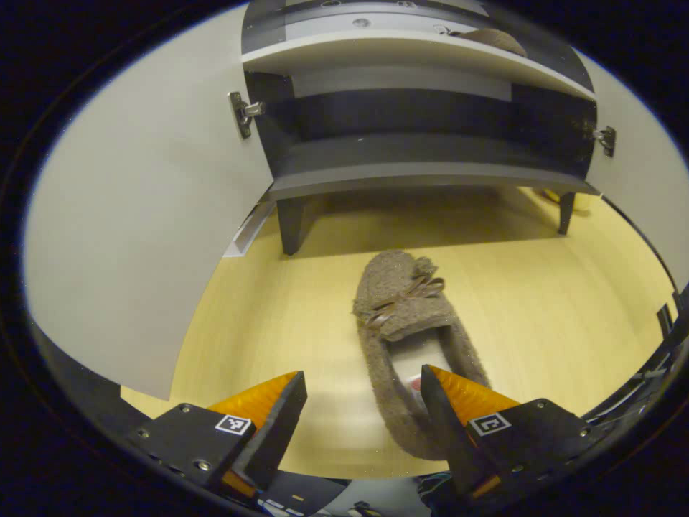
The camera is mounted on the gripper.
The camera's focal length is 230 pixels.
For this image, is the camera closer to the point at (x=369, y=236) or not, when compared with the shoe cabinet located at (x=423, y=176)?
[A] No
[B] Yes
A
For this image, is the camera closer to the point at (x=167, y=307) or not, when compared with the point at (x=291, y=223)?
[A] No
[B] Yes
B
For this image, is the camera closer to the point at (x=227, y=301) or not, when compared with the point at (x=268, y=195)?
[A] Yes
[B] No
B
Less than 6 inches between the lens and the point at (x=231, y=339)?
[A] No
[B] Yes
A
